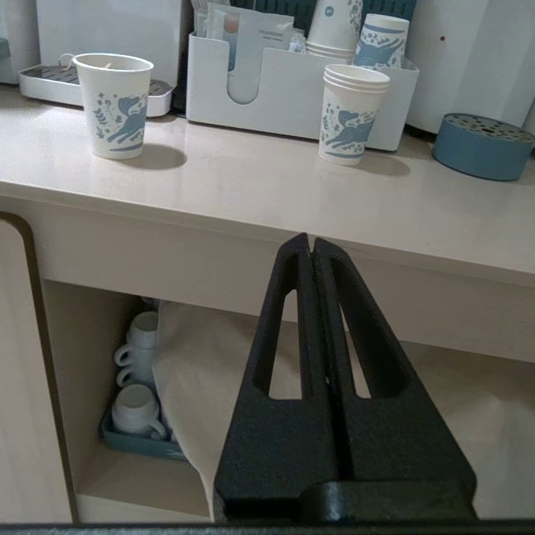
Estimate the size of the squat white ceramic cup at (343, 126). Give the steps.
Real size ≈ 11.2 cm
Endpoints: (335, 162), (359, 67)
Apparent size = √((359 − 335)² + (162 − 67)²) = 98 px
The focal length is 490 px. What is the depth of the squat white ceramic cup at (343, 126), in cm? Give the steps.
Depth = focal length × real size ÷ apparent size = 490 × 11.2 ÷ 98 = 56.0 cm
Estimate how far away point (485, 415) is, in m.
0.684
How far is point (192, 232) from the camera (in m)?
0.438
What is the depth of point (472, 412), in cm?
68.6
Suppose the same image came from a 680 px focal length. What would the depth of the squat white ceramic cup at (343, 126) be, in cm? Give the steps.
Depth = focal length × real size ÷ apparent size = 680 × 11.2 ÷ 98 = 77.7 cm
